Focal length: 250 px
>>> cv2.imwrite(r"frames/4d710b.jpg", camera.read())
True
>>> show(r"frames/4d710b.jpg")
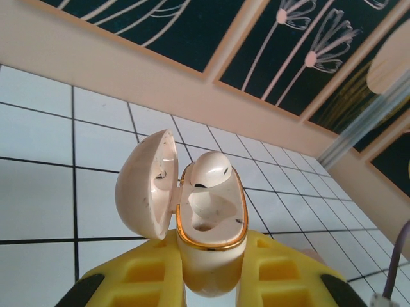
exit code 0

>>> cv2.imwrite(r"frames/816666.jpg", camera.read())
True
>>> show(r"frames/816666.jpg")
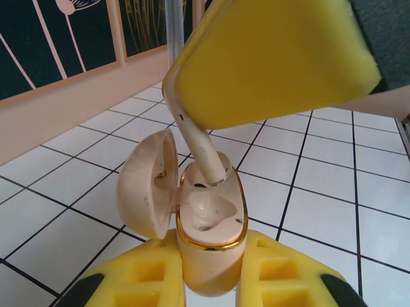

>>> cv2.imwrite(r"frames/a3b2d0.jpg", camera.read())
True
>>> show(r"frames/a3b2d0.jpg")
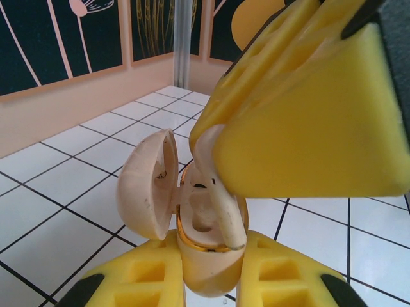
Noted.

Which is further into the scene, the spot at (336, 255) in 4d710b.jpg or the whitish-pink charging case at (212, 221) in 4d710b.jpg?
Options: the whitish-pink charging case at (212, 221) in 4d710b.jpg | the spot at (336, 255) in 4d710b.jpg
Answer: the spot at (336, 255) in 4d710b.jpg
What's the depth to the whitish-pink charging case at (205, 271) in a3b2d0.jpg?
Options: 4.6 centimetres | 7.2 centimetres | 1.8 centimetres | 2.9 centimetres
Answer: 7.2 centimetres
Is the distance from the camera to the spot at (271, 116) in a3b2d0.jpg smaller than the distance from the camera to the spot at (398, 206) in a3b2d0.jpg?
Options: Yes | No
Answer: Yes
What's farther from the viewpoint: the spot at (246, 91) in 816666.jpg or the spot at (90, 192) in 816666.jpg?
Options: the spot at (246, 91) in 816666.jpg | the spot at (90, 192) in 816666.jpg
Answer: the spot at (90, 192) in 816666.jpg
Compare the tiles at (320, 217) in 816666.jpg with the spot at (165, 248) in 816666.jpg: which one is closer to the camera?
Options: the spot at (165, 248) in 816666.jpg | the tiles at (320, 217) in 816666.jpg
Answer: the spot at (165, 248) in 816666.jpg
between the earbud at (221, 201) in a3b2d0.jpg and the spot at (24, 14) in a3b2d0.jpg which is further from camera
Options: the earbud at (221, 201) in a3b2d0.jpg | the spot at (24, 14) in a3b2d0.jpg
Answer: the spot at (24, 14) in a3b2d0.jpg
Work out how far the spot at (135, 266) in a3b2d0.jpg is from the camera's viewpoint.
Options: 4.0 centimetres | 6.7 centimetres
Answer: 6.7 centimetres
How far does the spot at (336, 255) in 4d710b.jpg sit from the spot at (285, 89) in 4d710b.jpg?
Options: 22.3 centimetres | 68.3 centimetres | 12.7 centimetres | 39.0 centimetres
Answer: 39.0 centimetres
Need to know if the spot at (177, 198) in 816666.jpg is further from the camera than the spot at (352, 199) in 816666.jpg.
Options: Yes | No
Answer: No
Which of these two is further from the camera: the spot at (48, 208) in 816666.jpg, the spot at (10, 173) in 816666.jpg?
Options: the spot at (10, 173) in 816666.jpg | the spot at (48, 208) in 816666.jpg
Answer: the spot at (10, 173) in 816666.jpg
